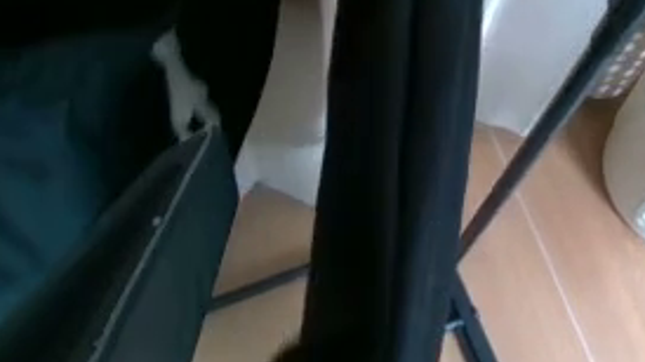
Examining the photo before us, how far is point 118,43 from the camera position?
0.259 meters

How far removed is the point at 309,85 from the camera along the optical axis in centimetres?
86.8

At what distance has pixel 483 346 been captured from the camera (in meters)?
1.179

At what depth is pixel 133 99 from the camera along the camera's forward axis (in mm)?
325

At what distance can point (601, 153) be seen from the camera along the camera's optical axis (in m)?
1.339

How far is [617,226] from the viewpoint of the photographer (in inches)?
50.49

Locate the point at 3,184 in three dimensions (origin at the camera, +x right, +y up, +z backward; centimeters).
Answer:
(-10.3, -0.1, -28.0)

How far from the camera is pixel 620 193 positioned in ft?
4.078

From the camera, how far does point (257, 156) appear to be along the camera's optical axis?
1.155 meters

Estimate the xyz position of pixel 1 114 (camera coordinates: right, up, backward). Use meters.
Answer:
(-0.098, 0.021, -0.264)

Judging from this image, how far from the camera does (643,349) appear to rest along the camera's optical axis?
3.923ft
